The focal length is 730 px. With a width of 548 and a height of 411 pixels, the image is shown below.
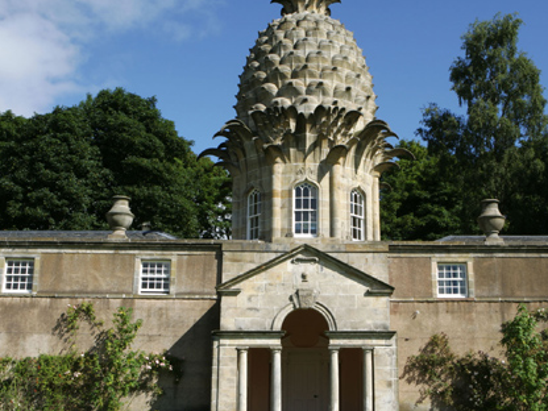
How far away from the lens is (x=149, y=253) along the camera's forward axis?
25.2 meters

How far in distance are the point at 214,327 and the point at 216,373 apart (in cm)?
283

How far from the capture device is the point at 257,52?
1094 inches

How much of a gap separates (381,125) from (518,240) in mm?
6591

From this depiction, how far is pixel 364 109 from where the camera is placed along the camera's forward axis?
26.8m

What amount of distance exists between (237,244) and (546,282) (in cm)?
1054

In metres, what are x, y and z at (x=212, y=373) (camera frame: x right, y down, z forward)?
(-1.80, 4.96, 21.80)

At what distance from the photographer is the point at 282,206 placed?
25.4 meters

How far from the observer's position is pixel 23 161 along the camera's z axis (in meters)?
40.4

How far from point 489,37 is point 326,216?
65.9 ft

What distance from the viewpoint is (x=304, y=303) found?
2206 centimetres

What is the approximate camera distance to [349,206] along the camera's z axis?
84.8 feet

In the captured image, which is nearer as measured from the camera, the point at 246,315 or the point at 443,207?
the point at 246,315

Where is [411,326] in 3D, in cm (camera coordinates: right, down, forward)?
(461, 404, 2447)

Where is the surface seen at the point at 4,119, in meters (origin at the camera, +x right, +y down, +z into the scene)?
(-16.77, -5.38, 46.30)

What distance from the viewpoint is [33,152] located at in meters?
40.8

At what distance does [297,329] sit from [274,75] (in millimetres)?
9108

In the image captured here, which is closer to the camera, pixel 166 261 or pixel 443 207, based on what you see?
pixel 166 261

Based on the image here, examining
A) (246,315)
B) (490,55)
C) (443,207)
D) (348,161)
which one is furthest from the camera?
(443,207)

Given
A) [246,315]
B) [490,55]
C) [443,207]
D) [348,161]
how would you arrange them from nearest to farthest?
[246,315], [348,161], [490,55], [443,207]

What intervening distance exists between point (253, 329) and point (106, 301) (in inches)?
232

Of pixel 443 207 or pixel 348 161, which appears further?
pixel 443 207

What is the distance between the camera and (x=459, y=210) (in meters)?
42.2
